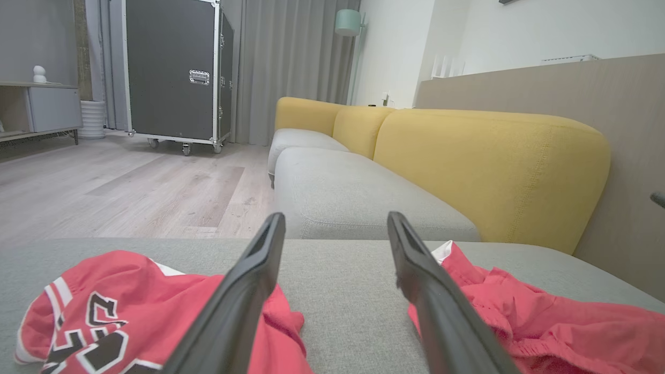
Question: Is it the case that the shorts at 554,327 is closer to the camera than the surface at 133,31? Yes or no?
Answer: yes

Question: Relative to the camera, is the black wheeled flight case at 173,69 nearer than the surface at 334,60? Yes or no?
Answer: yes

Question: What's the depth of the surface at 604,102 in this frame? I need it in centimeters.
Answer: 78 centimetres

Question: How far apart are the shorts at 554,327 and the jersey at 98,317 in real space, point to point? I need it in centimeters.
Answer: 39 centimetres

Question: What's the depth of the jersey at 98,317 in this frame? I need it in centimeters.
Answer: 18 centimetres

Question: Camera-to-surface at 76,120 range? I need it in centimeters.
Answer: 213 centimetres

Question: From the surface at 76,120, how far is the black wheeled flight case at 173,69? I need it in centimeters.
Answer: 92 centimetres

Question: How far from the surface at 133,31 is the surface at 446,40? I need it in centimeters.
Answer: 234 centimetres

